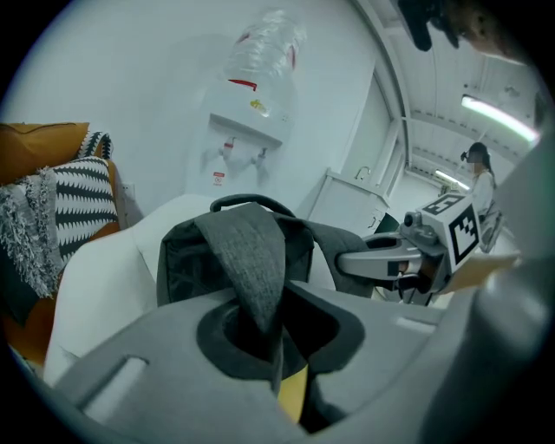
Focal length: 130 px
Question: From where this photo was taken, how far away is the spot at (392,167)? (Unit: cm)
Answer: Roughly 264.2 cm.

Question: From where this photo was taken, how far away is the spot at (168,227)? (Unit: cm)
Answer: Roughly 22.4 cm.

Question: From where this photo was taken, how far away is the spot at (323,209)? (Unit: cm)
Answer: Roughly 116.0 cm.

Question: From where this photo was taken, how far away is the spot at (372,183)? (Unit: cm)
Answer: Roughly 227.2 cm.

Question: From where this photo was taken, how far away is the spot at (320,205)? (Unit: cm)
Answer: Roughly 118.2 cm.

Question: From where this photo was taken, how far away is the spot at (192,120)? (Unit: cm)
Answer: Roughly 43.9 cm.

